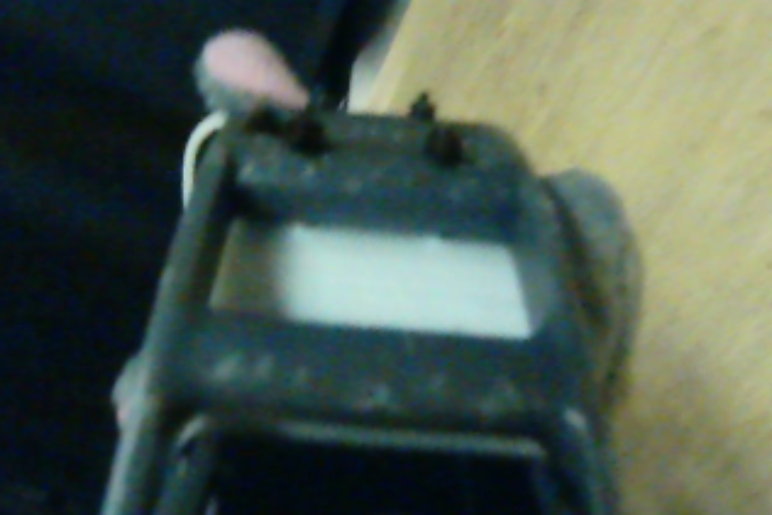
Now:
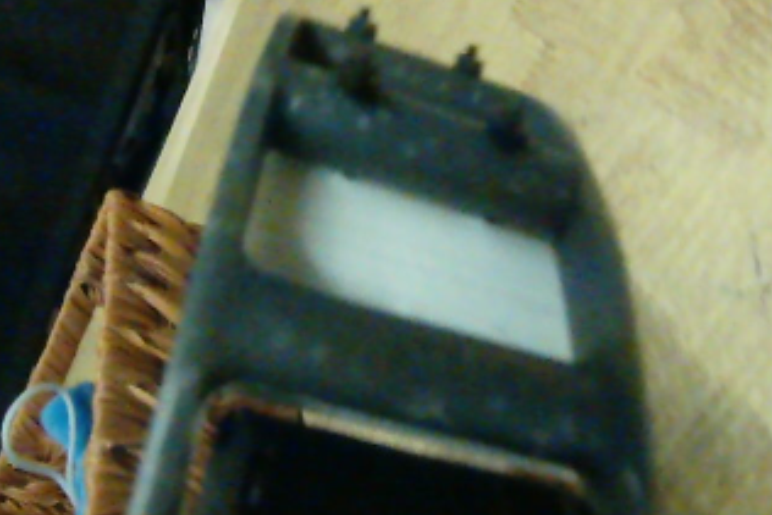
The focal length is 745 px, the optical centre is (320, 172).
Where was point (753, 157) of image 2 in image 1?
out of view
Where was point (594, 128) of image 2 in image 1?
out of view
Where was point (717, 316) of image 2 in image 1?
out of view
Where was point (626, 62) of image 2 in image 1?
out of view
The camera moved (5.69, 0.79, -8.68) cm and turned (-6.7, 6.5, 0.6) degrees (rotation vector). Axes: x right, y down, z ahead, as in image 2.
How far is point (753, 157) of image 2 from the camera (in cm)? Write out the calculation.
In image 1: out of view, so can't triangulate
Depth ≈ 15.2 cm
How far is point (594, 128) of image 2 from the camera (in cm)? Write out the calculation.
In image 1: out of view, so can't triangulate
Depth ≈ 19.3 cm
